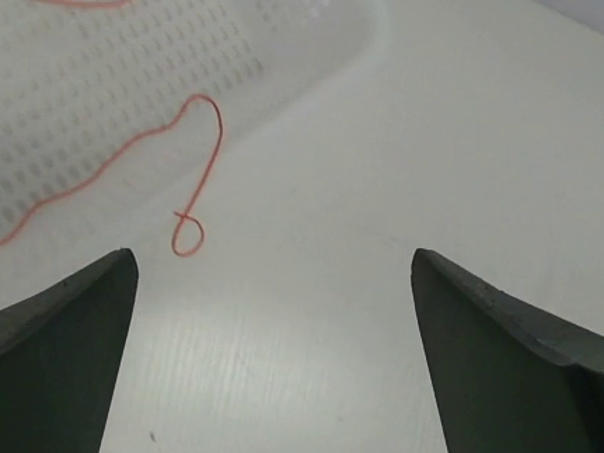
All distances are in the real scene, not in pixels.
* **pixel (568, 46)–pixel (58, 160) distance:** 464mm
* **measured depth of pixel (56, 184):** 349mm
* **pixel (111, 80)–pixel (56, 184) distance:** 80mm
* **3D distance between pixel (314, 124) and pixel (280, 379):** 190mm
